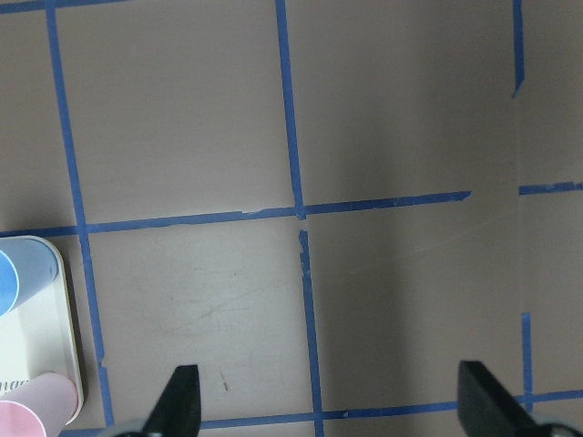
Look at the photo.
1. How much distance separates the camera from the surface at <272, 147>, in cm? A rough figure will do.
45 cm
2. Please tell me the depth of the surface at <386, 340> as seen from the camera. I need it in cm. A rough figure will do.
48 cm
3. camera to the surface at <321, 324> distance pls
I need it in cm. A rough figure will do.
48 cm
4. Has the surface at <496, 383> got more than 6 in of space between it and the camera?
no
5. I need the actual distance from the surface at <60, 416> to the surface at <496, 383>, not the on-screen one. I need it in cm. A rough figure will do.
46 cm
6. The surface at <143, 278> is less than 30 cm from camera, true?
no
